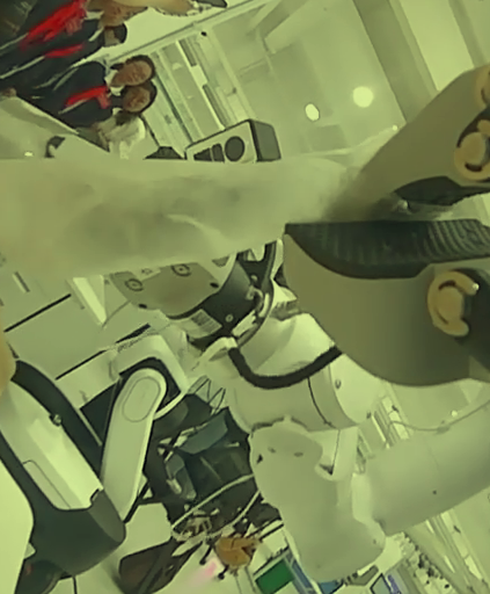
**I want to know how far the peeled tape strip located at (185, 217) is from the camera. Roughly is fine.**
5 in

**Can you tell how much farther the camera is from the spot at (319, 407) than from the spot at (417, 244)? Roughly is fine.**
11 in

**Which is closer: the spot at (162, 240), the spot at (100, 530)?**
the spot at (162, 240)

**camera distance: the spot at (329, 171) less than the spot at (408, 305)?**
no

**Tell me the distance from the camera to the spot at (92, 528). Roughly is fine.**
75 in

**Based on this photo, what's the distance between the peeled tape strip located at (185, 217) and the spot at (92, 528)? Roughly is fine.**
77 in

